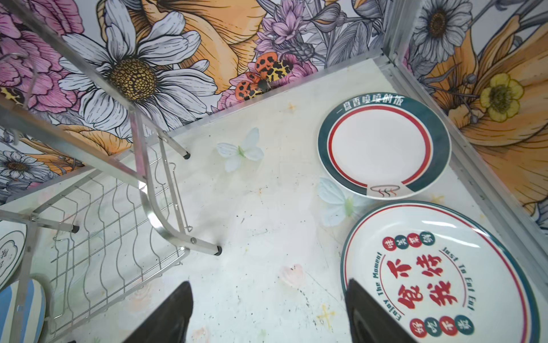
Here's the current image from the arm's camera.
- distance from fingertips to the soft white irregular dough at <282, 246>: No soft white irregular dough in view.
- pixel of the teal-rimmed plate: <384, 148>
